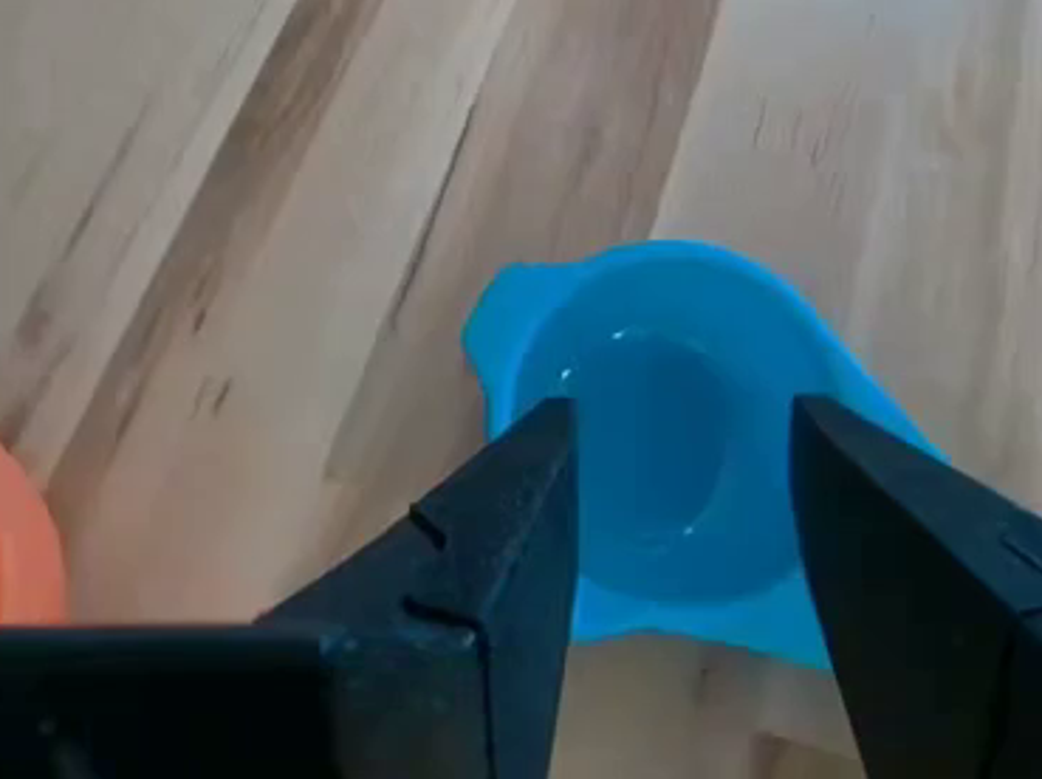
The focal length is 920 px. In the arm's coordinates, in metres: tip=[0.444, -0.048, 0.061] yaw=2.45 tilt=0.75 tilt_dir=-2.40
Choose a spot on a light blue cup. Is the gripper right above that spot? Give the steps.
Light blue cup: at (662, 371)
Where the gripper would land: (622, 505)
Offset right in the image ≈ 0.007 m
Offset up in the image ≈ 0.024 m
Image right, in the arm's axes = (cos(yaw), sin(yaw)) = (cos(2.45), sin(2.45)) = (-0.770, 0.638)
Image up, in the arm's axes = (-sin(yaw), cos(yaw)) = (-0.638, -0.770)
Move = offset right · image right + offset up · image up = 0.007 · (-0.770, 0.638) + 0.024 · (-0.638, -0.770) = (-0.021, -0.014) m
Goal = tip + move = (0.444, -0.048) + (-0.021, -0.014) = (0.423, -0.062) m
Length of the move = √((-0.021)² + (-0.014)²) = 0.025 m
Lined up (within 0.02 m)? 0.025 ≥ 0.02, so no
